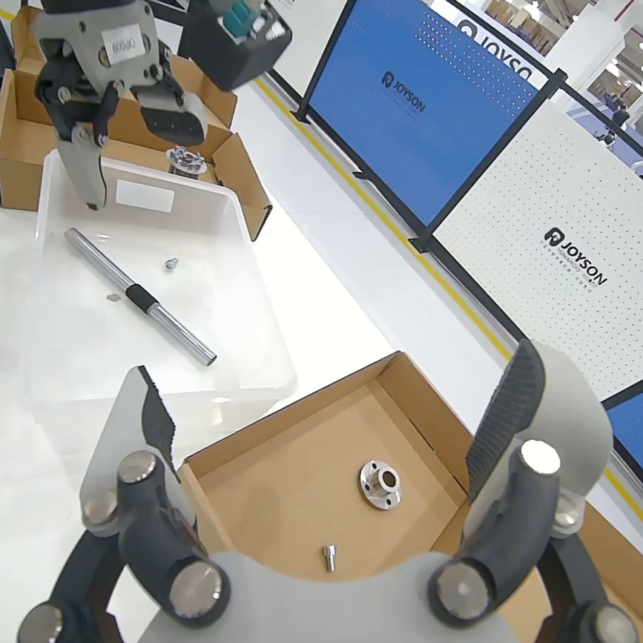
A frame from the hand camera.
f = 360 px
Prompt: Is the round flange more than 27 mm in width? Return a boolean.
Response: True

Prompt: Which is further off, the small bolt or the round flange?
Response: round flange

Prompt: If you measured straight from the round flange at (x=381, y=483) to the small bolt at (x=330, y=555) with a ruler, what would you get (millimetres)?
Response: 87

